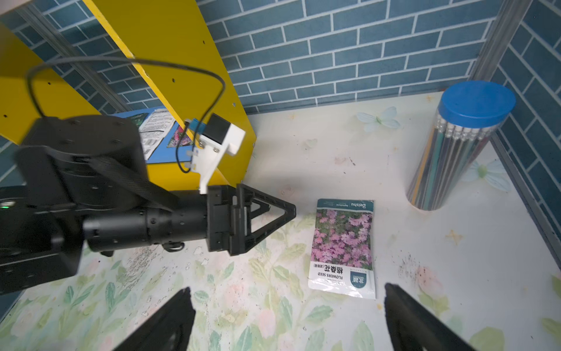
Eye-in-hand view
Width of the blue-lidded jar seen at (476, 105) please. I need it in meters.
Something like 0.066 m.
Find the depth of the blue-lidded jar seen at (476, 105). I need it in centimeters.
Estimated at 23.4 cm.
